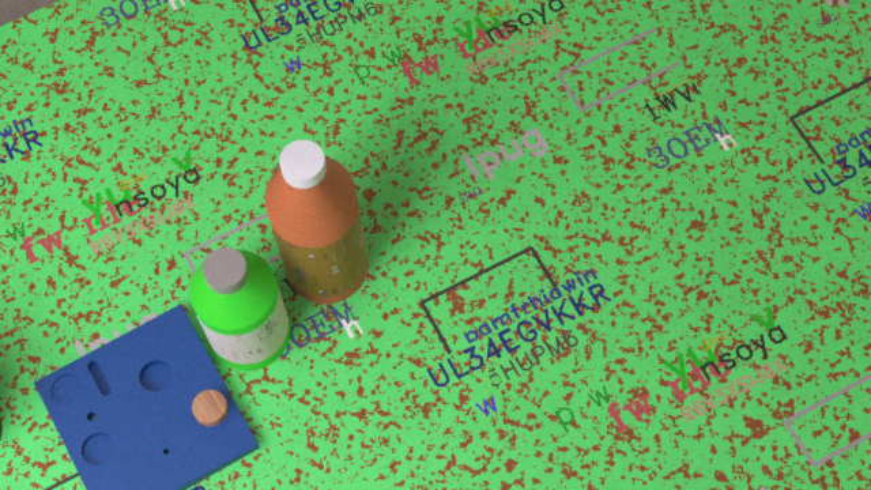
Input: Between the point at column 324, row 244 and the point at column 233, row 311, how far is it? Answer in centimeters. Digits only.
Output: 7.8
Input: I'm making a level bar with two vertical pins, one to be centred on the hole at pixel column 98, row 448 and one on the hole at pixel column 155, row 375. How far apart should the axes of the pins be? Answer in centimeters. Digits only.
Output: 6.7
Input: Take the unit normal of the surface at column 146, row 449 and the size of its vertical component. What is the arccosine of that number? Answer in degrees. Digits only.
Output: 0
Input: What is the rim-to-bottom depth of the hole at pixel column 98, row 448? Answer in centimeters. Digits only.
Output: 0.6
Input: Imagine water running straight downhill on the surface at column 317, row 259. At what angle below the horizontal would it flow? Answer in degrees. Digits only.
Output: 90
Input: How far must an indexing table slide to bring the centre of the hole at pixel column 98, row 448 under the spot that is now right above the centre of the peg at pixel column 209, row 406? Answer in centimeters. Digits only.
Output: 8.6
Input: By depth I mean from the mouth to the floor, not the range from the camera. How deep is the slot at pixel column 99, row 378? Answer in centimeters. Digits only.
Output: 0.8
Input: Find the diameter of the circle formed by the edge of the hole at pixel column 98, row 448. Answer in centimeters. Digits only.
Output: 2.5
